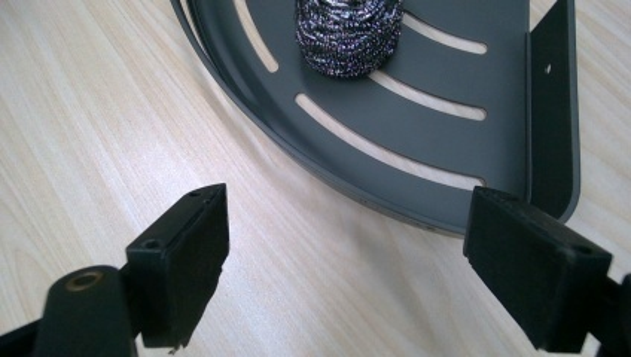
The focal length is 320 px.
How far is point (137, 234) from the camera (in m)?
0.194
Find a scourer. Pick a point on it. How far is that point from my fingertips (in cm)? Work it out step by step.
Where the fingertips would meet: pixel (340, 203), depth ≈ 11.2 cm
Scourer: pixel (347, 34), depth ≈ 15.8 cm
Forward = object depth − fingertip depth = 15.8 − 11.2 = 4.6 cm
Right of the fingertips ≈ 0.7 cm
Down from the fingertips ≈ -7.9 cm
Total distance = √(forward² + right² + down²) = √(4.6² + 0.7² + (-7.9)²) = 9.2 cm
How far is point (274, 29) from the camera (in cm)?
20.2
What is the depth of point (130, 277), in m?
0.064
